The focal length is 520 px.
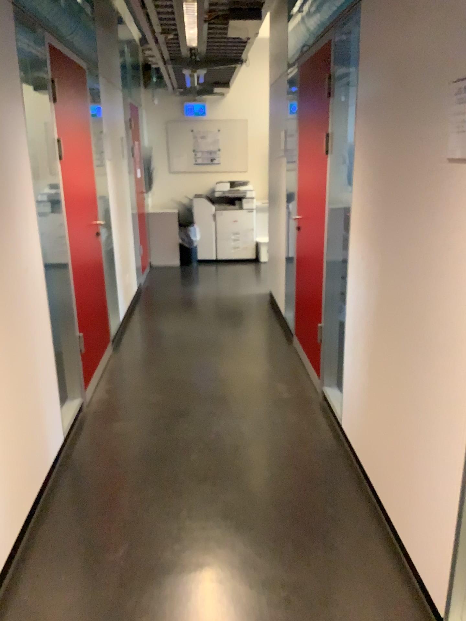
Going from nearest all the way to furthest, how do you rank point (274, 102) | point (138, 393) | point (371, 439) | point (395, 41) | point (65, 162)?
1. point (395, 41)
2. point (371, 439)
3. point (65, 162)
4. point (138, 393)
5. point (274, 102)

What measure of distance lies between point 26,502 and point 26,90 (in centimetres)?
187

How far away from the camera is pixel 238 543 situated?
6.93 feet

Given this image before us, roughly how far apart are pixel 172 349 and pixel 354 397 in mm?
1974

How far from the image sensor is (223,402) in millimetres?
3324

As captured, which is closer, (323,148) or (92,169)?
(323,148)

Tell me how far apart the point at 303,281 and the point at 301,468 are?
139cm

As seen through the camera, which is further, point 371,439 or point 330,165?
point 330,165

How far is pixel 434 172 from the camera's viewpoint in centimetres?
160

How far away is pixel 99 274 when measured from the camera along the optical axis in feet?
12.4

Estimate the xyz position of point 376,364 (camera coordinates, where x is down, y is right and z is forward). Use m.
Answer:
(0.26, 0.62, 2.24)

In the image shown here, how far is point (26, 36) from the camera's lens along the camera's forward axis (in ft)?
8.16

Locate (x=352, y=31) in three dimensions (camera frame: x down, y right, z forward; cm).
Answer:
(-130, 57, 248)

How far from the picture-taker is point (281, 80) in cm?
446

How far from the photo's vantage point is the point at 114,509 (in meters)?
2.33

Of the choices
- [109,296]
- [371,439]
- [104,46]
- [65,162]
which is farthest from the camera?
[104,46]

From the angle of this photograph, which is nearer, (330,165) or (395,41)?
(395,41)

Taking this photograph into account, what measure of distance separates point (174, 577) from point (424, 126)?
1813mm

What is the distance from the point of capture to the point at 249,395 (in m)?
3.42

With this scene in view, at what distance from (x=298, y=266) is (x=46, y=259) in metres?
1.70

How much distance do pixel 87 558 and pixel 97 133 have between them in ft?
9.83

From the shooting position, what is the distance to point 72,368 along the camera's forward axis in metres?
2.97

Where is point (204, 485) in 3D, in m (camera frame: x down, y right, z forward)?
(0.87, -0.13, 2.49)
